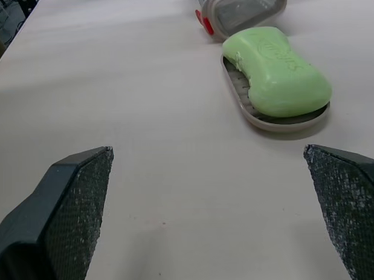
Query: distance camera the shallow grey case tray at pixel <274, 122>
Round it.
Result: Roughly 17 cm from the viewpoint.
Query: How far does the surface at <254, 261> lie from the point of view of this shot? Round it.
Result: 11 cm.
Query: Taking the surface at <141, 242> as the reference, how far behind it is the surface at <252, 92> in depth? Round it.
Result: Roughly 6 cm.
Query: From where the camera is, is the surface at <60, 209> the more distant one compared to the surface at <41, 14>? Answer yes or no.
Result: No.
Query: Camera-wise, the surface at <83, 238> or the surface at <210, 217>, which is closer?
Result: Looks like the surface at <83, 238>.
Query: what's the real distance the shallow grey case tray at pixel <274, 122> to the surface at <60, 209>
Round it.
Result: Looks like 13 cm.
